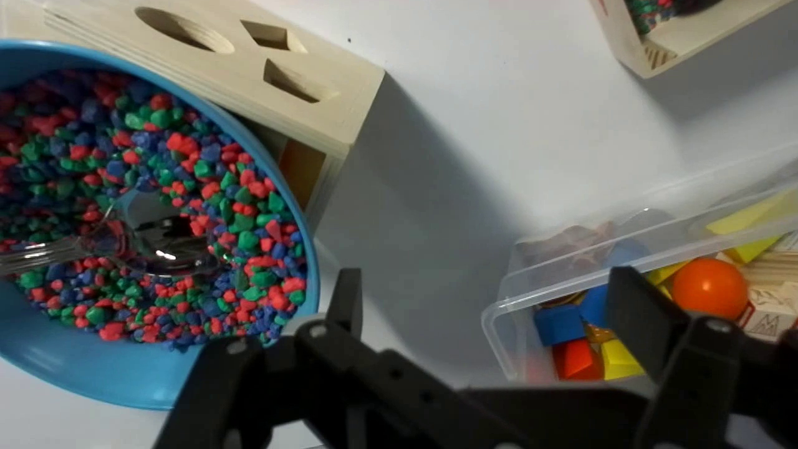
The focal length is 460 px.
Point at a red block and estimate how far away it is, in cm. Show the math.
Position in the image: (577, 360)
Opposite edges: (555, 365), (600, 357)
Apparent size = √((600 - 555)² + (365 - 357)²) = 46 px
Actual size ≈ 4.0 cm
Distance = focal length × actual size / apparent size = 460 × 4.0 / 46 = 40.0 cm
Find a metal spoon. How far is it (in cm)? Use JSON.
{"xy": [153, 247], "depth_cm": 21.0}
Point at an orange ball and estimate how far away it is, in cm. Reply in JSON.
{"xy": [711, 285], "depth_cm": 34.3}
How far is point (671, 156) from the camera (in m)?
0.343
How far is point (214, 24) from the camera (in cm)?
24.9
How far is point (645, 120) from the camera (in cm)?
33.1
